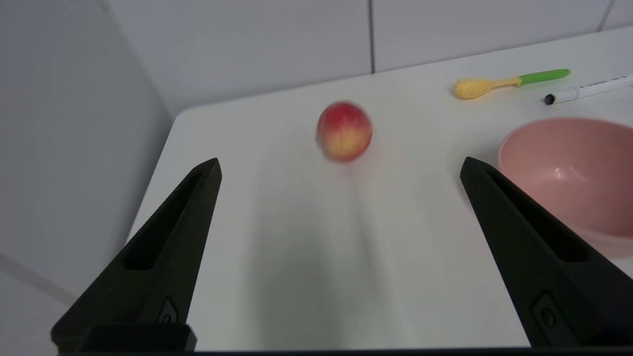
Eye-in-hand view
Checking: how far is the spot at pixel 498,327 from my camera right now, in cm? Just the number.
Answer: 26.6
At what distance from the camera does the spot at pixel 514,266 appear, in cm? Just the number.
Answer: 8.9
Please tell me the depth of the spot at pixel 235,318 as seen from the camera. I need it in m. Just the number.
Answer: 0.305
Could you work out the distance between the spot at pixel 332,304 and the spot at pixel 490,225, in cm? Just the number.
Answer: 22.8
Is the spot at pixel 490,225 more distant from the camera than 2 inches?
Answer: yes
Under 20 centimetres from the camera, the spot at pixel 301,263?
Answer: no
